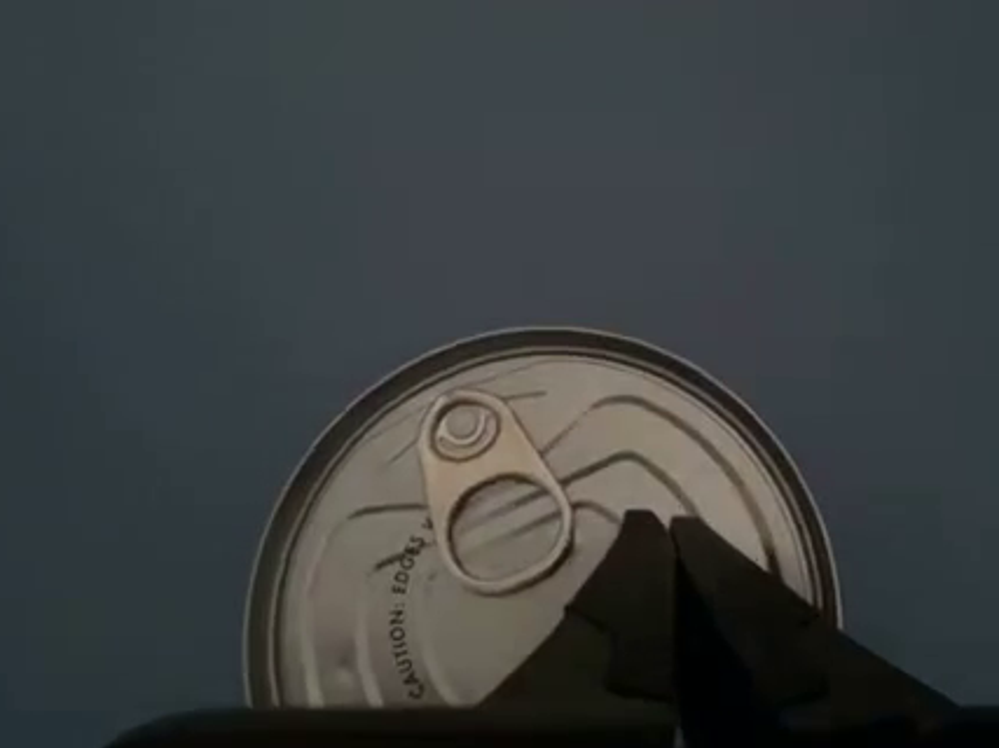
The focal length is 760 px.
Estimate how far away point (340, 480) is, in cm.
13.5
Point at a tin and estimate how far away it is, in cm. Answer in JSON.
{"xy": [462, 489], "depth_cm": 12.8}
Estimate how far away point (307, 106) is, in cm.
18.2
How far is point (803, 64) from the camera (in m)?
0.171
